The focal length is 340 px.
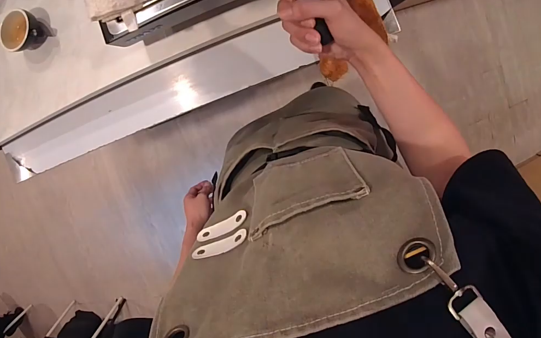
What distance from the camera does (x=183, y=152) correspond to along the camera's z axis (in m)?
1.50

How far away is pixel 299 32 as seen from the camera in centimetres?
36.5

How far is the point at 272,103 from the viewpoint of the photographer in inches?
56.18

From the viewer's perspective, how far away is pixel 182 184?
153.0cm

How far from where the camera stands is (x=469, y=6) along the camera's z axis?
50.50 inches

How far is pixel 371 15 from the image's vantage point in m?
0.57

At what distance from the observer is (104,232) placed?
63.63 inches

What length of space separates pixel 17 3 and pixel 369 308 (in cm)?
81.2

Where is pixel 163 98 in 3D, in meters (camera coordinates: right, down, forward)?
(-0.217, -0.142, 0.650)

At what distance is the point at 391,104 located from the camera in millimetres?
404

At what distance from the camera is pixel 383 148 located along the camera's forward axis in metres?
0.49

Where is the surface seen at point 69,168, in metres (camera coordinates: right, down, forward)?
(-1.043, 0.020, 1.537)

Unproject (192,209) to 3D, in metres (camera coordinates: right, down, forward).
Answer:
(-0.163, 0.088, 0.696)
